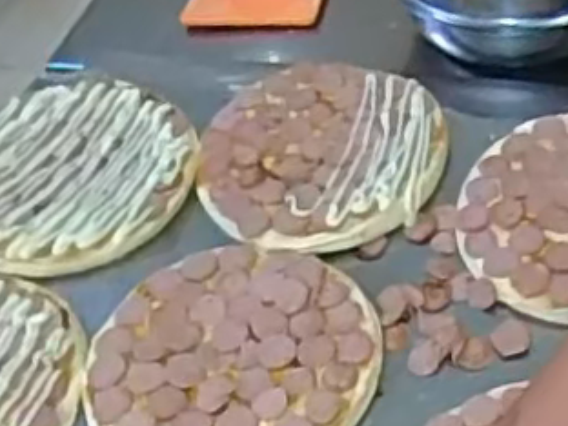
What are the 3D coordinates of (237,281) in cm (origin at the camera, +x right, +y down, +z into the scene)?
(-3.2, 5.1, 79.8)

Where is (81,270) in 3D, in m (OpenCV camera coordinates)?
(-0.152, 0.045, 0.858)

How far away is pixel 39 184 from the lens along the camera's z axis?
90.8cm

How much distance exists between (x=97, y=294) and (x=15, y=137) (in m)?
0.16

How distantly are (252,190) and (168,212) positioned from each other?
2.64 inches

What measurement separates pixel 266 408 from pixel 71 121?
1.157 ft

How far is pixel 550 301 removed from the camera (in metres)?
0.72

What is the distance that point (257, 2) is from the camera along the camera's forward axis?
118.9cm

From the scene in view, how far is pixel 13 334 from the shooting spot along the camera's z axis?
79.7 cm

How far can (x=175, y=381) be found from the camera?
0.74m

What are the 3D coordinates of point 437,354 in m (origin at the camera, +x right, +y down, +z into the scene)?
(0.109, 0.100, 0.735)

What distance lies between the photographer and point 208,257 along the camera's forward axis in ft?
2.69

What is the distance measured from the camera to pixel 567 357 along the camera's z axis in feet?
1.51

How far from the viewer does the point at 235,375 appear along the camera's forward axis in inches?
29.16

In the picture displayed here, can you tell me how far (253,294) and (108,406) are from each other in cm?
12.6

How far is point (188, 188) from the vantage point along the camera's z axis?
2.875ft

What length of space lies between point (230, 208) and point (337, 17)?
402mm
